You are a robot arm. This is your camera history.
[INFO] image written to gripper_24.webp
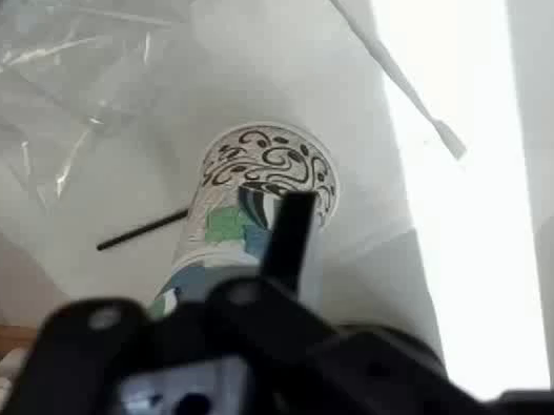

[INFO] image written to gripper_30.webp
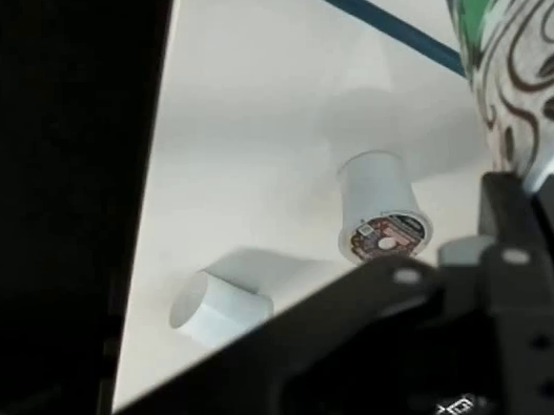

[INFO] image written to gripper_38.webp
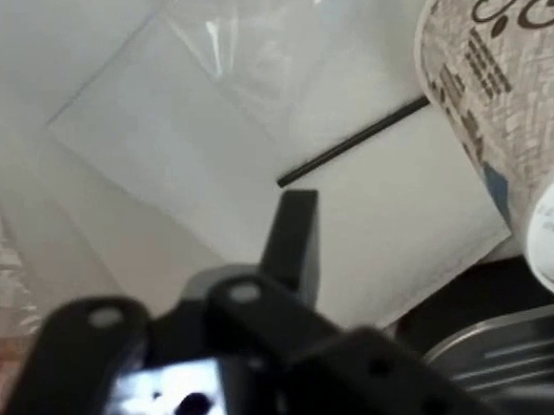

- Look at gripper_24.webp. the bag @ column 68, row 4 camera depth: 45 centimeters
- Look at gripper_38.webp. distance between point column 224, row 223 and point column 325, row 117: 7 centimeters
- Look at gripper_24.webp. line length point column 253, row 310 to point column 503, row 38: 33 centimeters
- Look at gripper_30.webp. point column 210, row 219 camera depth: 46 centimeters
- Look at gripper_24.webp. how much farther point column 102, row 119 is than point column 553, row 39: 9 centimeters
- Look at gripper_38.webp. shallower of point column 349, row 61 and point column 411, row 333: point column 349, row 61
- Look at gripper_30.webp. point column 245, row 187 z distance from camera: 44 centimeters
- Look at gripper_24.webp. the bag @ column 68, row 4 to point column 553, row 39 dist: 27 centimeters
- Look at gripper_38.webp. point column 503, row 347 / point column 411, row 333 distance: 5 centimeters
